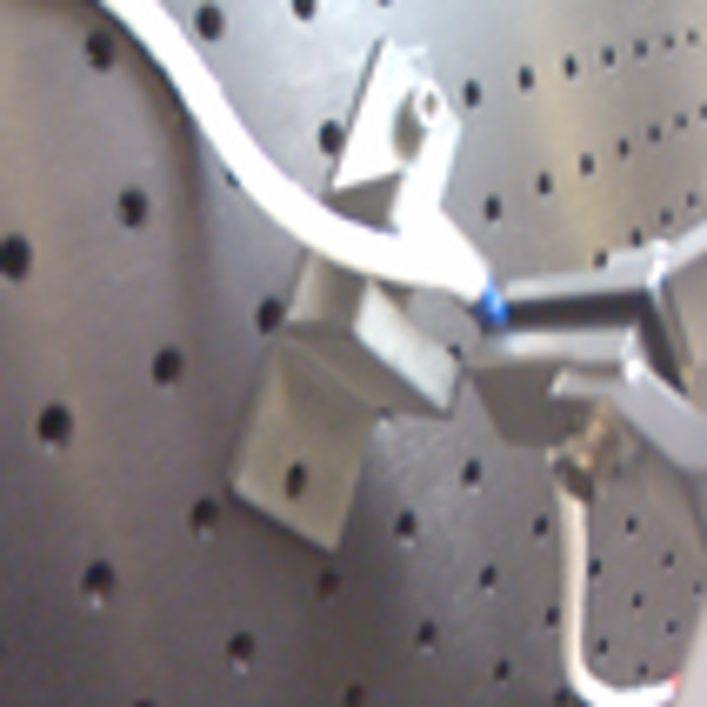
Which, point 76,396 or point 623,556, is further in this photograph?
point 623,556

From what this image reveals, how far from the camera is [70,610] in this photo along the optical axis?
121 mm

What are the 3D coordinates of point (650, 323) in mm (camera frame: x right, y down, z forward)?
(50, -4, 110)

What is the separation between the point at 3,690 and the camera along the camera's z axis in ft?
0.37

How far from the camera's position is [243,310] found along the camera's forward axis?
0.14m

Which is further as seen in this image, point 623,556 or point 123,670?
point 623,556

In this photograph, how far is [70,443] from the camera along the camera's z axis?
12.1 cm

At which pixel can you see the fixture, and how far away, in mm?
(336, 376), 151 mm

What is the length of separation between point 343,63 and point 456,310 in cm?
5.6

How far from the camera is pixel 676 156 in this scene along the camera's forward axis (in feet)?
0.83

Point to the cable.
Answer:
(236, 136)

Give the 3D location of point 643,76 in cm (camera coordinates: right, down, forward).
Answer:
(10.7, -7.7, 23.8)

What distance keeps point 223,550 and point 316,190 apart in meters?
0.06

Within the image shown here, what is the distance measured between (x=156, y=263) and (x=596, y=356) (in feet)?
0.27

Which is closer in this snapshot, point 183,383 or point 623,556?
point 183,383

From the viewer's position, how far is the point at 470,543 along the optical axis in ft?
0.60

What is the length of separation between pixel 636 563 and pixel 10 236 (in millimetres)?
218

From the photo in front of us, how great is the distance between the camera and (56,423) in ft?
0.42

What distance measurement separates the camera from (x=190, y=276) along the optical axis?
13.5 cm
